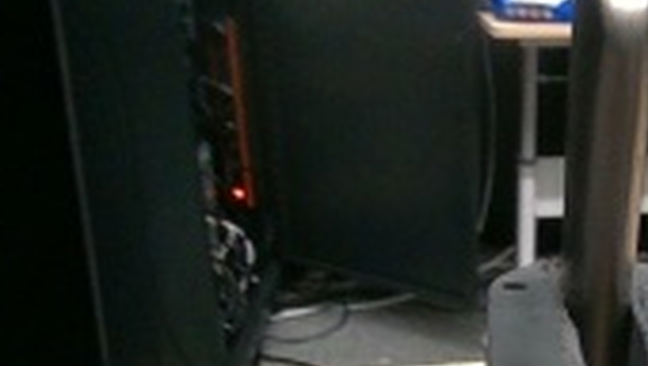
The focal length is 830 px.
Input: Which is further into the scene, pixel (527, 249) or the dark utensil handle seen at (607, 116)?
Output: Pixel (527, 249) is further away.
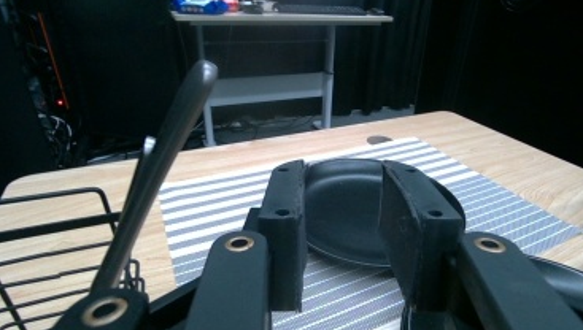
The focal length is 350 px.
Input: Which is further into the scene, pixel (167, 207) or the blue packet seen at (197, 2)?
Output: The blue packet seen at (197, 2) is further away.
